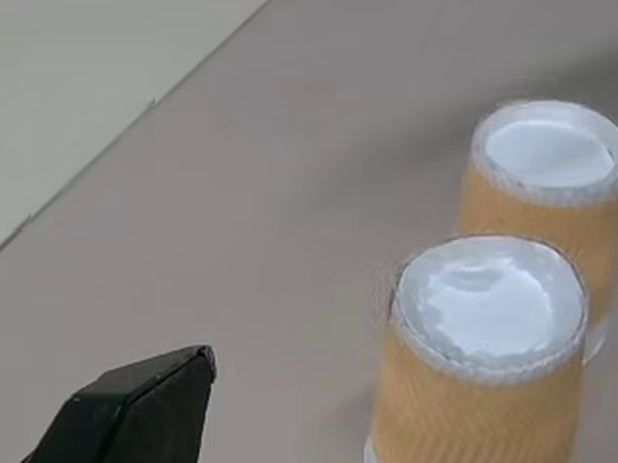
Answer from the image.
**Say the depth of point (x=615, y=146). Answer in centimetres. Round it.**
25 cm

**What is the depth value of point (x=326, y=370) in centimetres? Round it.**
29 cm

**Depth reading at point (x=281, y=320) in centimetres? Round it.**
31 cm

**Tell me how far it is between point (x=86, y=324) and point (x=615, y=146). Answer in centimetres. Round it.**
21 cm

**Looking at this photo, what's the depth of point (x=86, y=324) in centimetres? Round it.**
32 cm

